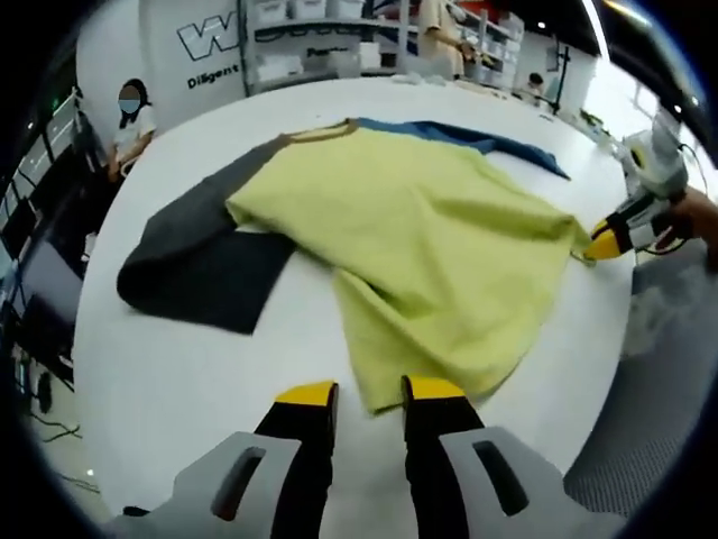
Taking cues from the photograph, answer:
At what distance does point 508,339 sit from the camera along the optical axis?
0.131 metres

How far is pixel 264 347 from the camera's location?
5.30 inches

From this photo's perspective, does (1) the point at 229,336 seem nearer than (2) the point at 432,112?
Yes

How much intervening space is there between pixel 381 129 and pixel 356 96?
13.49 inches

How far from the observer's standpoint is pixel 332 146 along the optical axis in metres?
0.294

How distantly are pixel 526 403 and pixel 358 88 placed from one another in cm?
89.7

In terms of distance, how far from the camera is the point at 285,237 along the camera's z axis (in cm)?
18.9

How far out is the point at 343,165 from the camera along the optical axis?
25.9 centimetres

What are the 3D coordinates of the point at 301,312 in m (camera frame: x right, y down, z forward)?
(-0.041, 0.028, 0.150)

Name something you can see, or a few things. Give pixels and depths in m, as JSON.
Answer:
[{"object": "grey sleeve", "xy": [196, 264], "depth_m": 0.168}]

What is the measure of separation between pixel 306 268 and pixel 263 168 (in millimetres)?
175

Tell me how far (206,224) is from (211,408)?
0.558ft

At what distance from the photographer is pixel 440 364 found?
0.380 ft

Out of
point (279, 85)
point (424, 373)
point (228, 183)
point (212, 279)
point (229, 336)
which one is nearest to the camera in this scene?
point (424, 373)

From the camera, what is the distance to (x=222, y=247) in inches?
7.14

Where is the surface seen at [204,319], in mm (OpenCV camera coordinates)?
(-114, 36, 140)

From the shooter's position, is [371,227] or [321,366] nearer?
[321,366]

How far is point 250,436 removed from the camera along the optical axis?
56 millimetres
